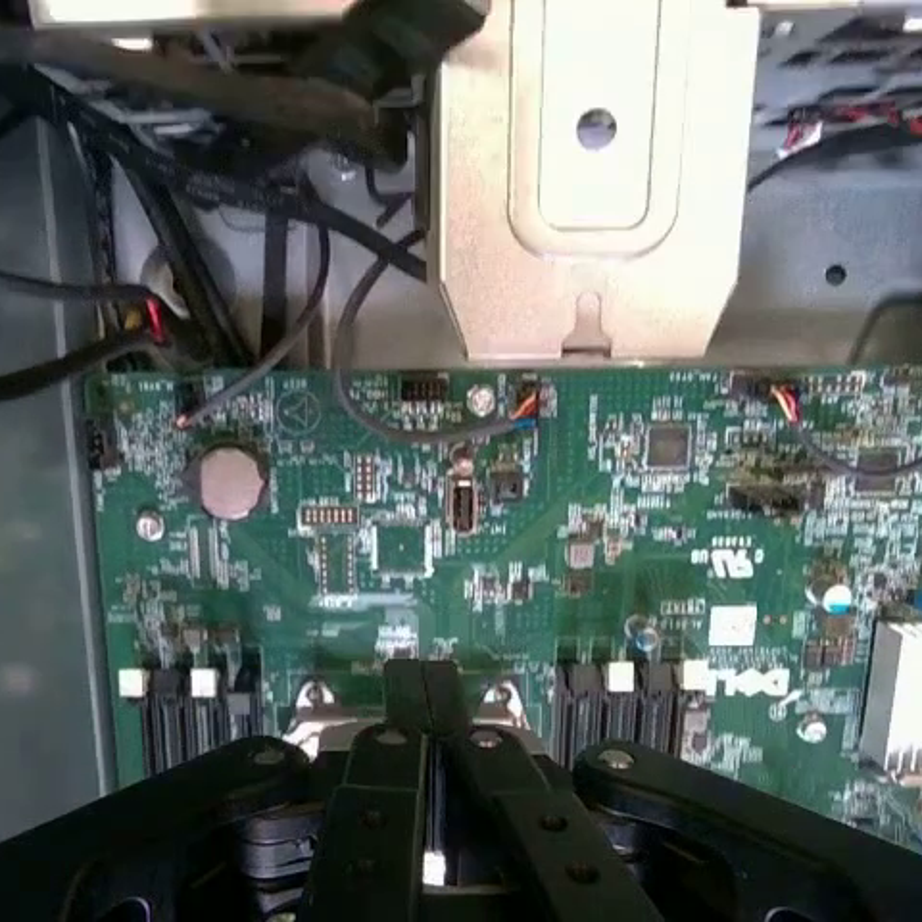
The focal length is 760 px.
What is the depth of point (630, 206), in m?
0.12
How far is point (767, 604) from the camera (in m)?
0.21
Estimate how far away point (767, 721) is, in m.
0.22
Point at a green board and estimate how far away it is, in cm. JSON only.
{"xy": [657, 527], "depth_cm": 21.2}
